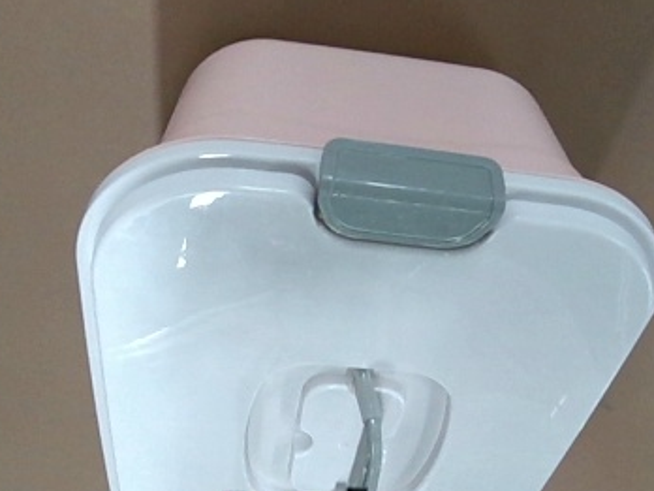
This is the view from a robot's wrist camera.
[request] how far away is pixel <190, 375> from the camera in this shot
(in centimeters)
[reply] around 32.1 cm
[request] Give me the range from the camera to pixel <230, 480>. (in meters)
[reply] around 0.387 m
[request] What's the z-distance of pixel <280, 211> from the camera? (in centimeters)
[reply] around 25.9 cm
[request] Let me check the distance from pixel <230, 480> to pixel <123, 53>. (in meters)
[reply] around 0.232 m
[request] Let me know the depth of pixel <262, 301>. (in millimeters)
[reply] around 290 mm
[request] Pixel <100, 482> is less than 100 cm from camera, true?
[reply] yes
